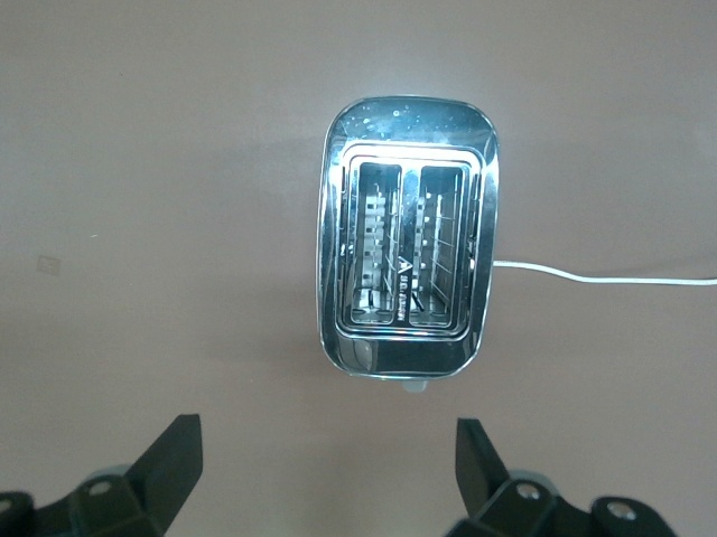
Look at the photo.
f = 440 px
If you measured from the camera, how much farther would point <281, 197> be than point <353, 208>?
178mm

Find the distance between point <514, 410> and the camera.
595mm

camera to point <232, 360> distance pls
581mm

